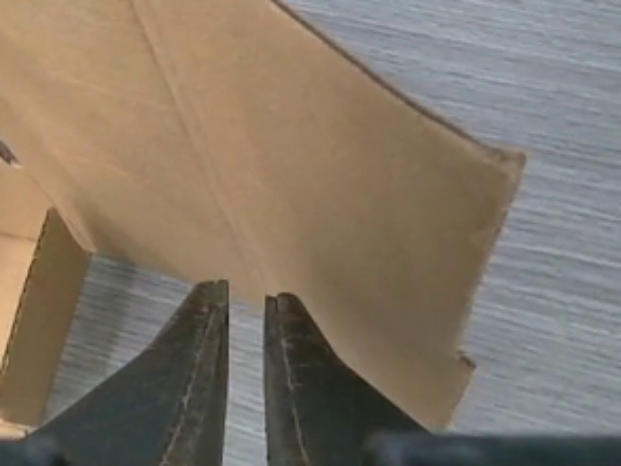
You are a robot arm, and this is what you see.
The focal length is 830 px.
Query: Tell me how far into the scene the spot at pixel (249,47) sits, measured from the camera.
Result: 10.6 centimeters
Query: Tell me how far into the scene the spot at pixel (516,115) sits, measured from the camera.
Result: 26.4 centimeters
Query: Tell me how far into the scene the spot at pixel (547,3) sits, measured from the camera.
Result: 27.5 centimeters
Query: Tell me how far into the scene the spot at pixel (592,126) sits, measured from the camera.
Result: 26.1 centimeters
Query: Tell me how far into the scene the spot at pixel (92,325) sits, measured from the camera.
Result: 25.7 centimeters
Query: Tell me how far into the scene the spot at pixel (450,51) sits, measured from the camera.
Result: 27.3 centimeters
